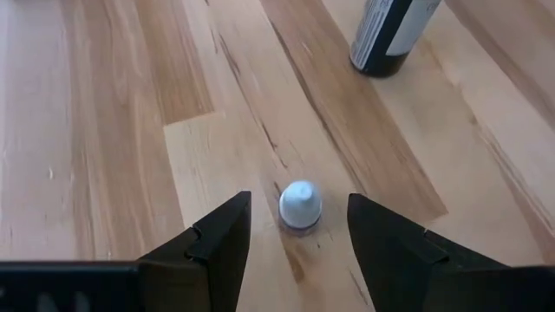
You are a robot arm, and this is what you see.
Sweeping a vertical line from the image's left edge toward its right, would it reach the tiny food coloring bottle at (300, 206) before the larger dark bottle at (391, 31)?
A. no
B. yes
B

If depth keying removed only the more distant of the tiny food coloring bottle at (300, 206) and the larger dark bottle at (391, 31), would the larger dark bottle at (391, 31) stay in the picture?
A. yes
B. no
B

Would it be wrong to deny that the larger dark bottle at (391, 31) is to the right of the tiny food coloring bottle at (300, 206), from the camera's perspective?
A. no
B. yes
B

Ranked by vertical place in the image, with rank 1 nearest the top edge, which of the tiny food coloring bottle at (300, 206) or the larger dark bottle at (391, 31) has the lower-numbered rank?
A. the tiny food coloring bottle
B. the larger dark bottle
B

